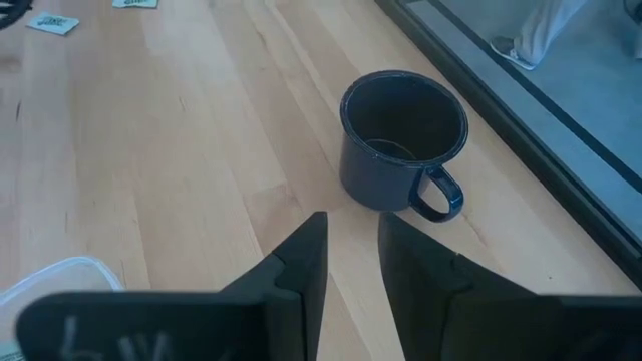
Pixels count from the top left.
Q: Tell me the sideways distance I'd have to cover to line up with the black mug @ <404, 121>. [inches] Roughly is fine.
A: right: 3 in
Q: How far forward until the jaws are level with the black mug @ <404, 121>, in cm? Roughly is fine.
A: roughly 22 cm
